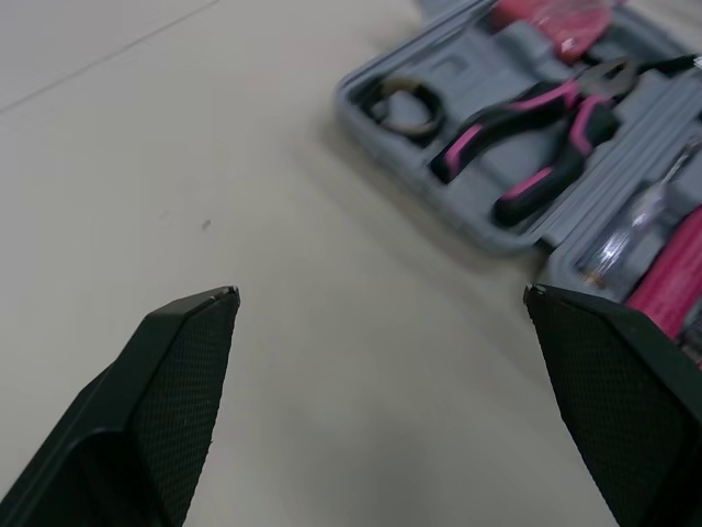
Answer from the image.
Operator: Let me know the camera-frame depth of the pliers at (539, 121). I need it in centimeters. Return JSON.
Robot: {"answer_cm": 20.8}
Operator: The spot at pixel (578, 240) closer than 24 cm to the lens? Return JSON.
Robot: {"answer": true}
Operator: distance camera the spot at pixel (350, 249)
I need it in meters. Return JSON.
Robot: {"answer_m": 0.187}
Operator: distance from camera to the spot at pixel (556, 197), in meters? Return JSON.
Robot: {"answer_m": 0.182}
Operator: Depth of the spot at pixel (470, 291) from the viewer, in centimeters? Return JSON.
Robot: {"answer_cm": 18.4}
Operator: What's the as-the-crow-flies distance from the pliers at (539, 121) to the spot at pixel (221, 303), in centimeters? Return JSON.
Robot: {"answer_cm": 18.6}
